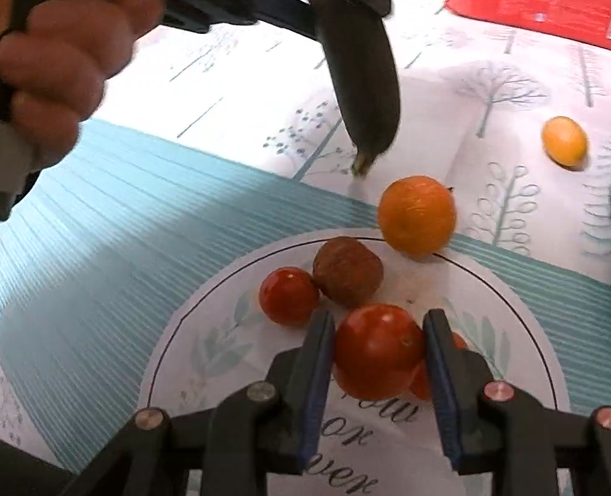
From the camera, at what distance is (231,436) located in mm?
66

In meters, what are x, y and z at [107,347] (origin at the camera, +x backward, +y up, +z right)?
(-0.194, -0.058, -0.118)

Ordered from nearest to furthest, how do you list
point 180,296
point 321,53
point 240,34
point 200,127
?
point 180,296 < point 200,127 < point 321,53 < point 240,34

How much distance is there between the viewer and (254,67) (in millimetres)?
348

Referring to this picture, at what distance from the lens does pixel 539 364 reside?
142 mm

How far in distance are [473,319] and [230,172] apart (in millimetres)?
184

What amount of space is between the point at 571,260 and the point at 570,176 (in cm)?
7.0

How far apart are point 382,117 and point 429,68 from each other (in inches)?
6.61

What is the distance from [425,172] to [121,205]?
221mm

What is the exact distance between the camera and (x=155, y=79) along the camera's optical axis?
38.4cm

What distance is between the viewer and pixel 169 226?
237 millimetres

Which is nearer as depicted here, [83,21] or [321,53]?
[83,21]

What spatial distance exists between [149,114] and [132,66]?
17.1cm

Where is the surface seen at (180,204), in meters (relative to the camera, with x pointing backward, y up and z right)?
(-0.248, 0.028, -0.087)

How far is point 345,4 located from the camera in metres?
0.147

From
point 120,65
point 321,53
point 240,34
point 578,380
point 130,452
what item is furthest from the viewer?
point 240,34

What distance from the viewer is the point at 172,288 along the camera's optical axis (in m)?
0.208

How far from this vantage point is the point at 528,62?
28.6 centimetres

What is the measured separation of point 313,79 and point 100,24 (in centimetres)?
26.0

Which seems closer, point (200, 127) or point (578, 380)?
point (578, 380)

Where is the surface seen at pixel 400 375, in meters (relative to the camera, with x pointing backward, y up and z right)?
(-0.108, -0.039, 0.028)

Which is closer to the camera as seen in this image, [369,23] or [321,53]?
[369,23]

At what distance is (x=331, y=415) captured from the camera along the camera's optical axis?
15.3 centimetres
